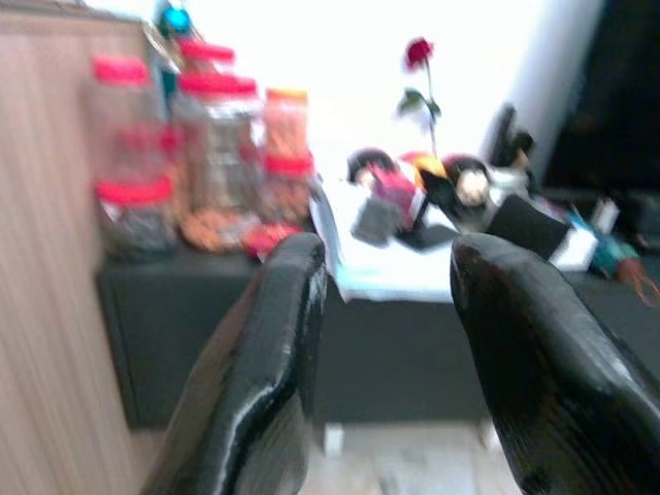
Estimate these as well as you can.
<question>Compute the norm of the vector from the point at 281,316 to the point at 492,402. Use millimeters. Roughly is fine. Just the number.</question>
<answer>47</answer>
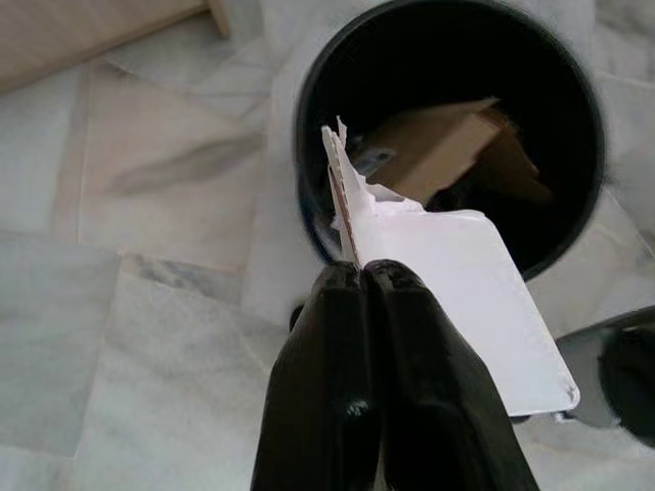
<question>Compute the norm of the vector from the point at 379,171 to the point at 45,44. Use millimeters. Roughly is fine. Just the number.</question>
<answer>476</answer>
